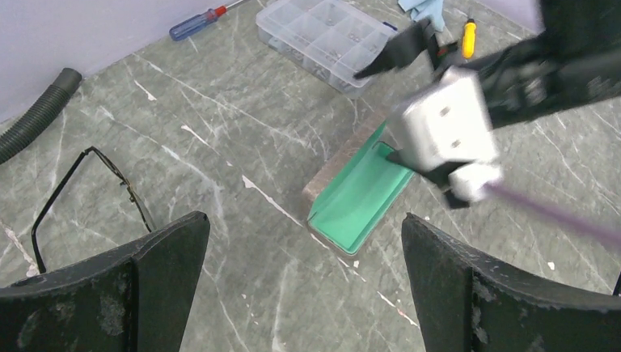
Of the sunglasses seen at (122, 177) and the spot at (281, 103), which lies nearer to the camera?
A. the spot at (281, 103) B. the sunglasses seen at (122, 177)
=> B.
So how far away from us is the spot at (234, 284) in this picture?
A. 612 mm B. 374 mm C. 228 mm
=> B.
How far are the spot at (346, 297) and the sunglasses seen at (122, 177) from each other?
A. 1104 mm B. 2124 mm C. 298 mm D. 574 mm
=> C.
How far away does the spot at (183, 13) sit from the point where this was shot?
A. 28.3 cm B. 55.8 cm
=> B.
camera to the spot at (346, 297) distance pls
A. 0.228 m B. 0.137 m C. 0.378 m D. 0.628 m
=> C.
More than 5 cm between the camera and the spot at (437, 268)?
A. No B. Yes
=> B.
